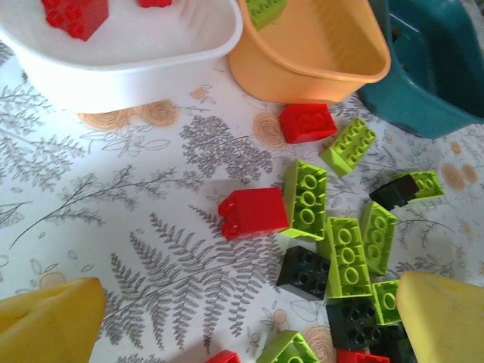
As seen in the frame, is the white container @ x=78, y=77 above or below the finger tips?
above
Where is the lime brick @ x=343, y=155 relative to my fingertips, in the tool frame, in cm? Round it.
right 9, down 3, forward 20
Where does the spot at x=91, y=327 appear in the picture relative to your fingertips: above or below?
below
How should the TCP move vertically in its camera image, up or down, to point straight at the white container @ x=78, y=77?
up
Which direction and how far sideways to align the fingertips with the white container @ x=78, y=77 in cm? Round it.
left 10
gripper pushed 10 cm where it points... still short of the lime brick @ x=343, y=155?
yes
